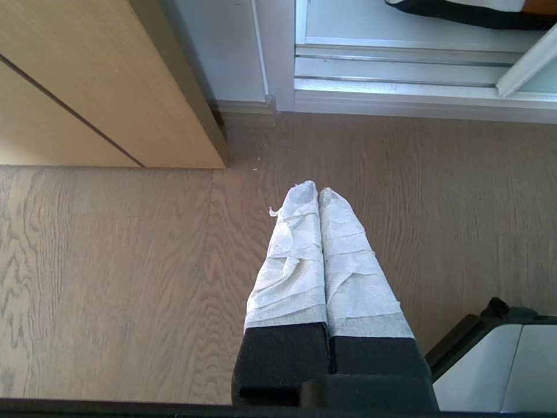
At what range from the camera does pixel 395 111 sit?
0.736 meters

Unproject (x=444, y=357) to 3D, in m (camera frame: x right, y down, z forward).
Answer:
(0.196, 0.175, 0.441)

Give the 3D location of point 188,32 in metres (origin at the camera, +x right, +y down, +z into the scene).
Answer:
(-0.119, -0.234, 0.501)

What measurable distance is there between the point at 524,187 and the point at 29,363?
3.200 ft

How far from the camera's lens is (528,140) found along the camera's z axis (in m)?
0.738

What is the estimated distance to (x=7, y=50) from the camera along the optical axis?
0.358m

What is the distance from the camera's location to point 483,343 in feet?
1.381

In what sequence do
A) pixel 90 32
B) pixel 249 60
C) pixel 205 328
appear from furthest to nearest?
pixel 205 328 → pixel 249 60 → pixel 90 32

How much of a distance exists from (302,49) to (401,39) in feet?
0.605

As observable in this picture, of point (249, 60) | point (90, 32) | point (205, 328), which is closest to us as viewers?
point (90, 32)

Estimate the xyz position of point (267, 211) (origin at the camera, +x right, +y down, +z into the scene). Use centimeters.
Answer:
(-2.0, 0.4, 71.9)

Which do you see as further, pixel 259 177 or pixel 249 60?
pixel 259 177

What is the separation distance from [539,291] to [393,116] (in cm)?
42.0

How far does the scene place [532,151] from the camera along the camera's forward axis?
2.406 feet

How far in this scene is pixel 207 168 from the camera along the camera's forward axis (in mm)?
724

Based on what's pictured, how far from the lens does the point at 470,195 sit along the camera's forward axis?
28.32 inches

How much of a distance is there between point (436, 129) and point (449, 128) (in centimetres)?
2.8

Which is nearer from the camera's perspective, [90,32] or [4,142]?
[90,32]

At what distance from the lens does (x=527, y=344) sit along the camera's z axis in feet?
1.367

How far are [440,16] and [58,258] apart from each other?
80.2 cm

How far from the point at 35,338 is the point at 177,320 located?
260 mm

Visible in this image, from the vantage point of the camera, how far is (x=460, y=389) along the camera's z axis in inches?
16.51

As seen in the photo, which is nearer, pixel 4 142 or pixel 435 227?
pixel 4 142
